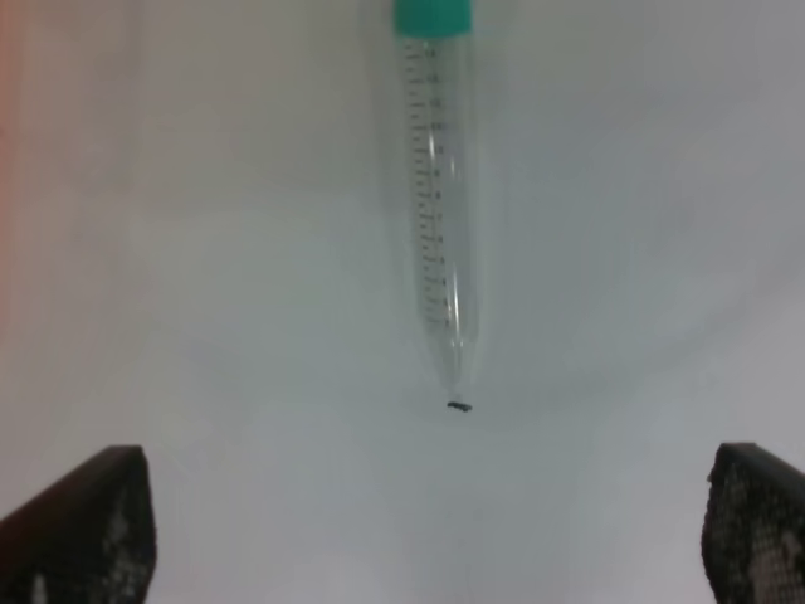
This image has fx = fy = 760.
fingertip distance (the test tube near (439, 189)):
134 mm
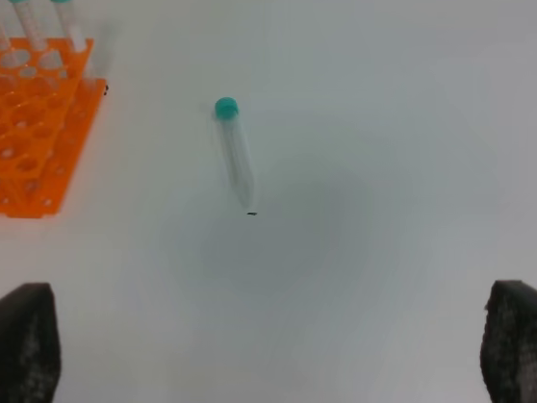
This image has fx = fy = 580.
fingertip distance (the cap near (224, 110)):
446 mm
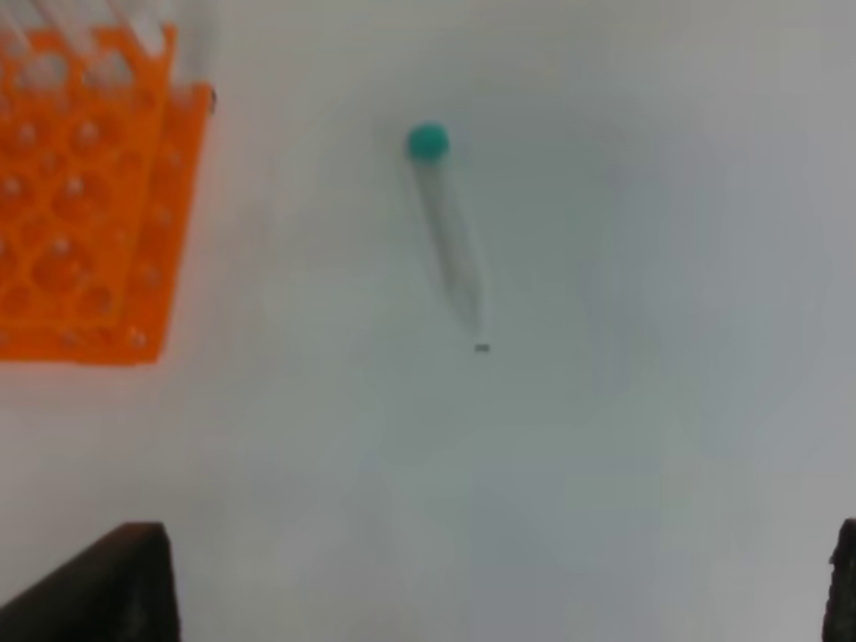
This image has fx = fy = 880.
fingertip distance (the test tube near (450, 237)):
357 mm
